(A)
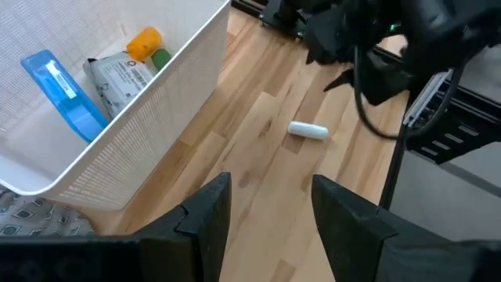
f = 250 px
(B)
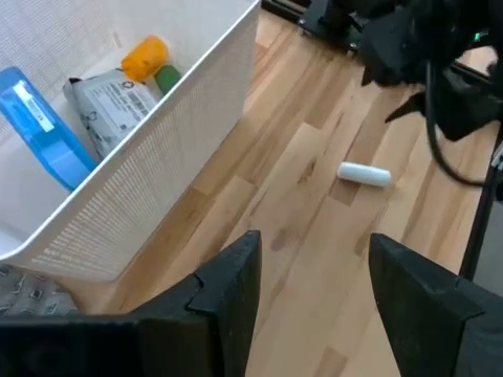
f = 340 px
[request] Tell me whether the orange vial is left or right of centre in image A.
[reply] left
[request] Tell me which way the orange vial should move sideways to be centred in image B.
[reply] right
